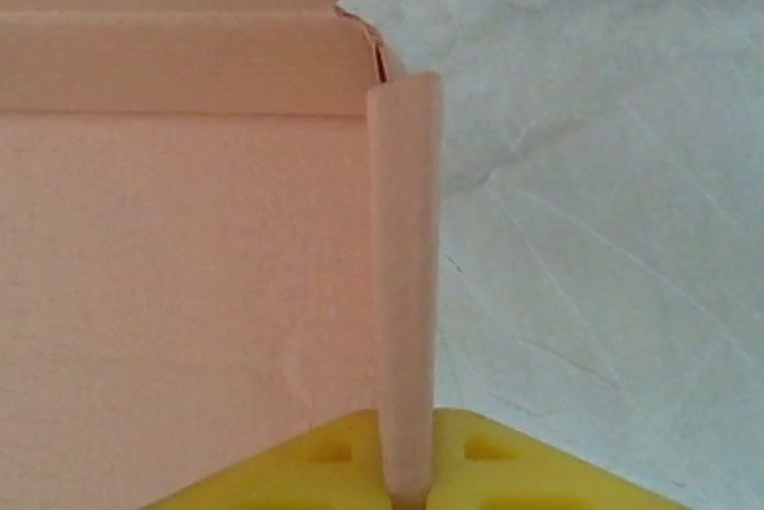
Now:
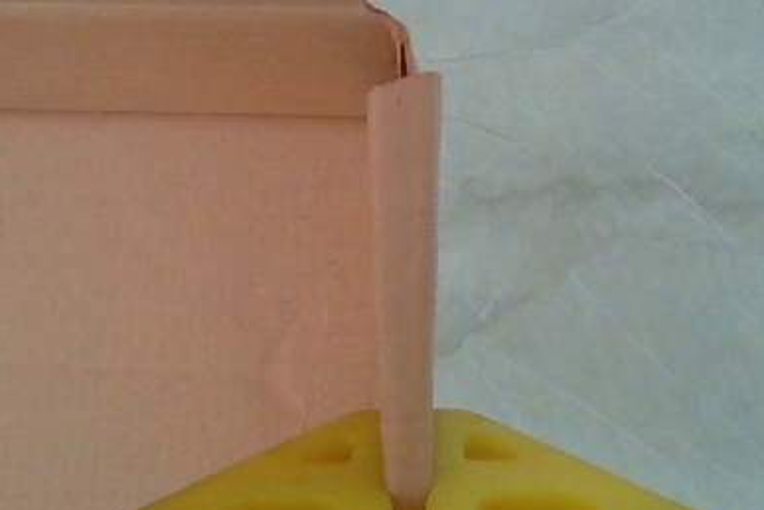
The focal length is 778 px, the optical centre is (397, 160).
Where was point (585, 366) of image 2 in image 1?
[631, 209]
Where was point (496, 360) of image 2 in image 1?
[526, 198]
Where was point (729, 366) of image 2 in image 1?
out of view
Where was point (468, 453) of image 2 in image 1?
on the gripper
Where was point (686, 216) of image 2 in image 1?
out of view
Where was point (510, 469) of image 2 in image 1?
on the gripper
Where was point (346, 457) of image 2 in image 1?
on the gripper
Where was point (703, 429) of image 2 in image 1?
out of view
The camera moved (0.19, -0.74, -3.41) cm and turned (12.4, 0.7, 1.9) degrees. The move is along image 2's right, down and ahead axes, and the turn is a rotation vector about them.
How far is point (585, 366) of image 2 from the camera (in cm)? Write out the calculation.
Same point in image 1: (631, 209)
Lens distortion: small
Without the rotation = (631, 209) rotated by (-12.4, -0.7, -1.9) degrees = (633, 375)
Parallax in x = 633 − 585 = 48 px
Pixels from centre = 633 − 397 = 236 px
Depth = (focal length × move right − pixels from centre × move ahead) ÷ parallax = (778 × 0.19 − 236 × (-3.41)) ÷ 48 = (147.82 − (-804.76)) ÷ 48 = 952.58 ÷ 48 = 19.8 cm
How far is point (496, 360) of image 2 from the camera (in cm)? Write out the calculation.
Same point in image 1: (526, 198)
Lens distortion: small
Without the rotation = (526, 198) rotated by (-12.4, -0.7, -1.9) degrees = (525, 367)
Parallax in x = 525 − 496 = 29 px
Pixels from centre = 525 − 397 = 128 px
Depth = (focal length × move right − pixels from centre × move ahead) ÷ parallax = (778 × 0.19 − 128 × (-3.41)) ÷ 29 = (147.82 − (-436.48)) ÷ 29 = 584.3 ÷ 29 = 20.1 cm
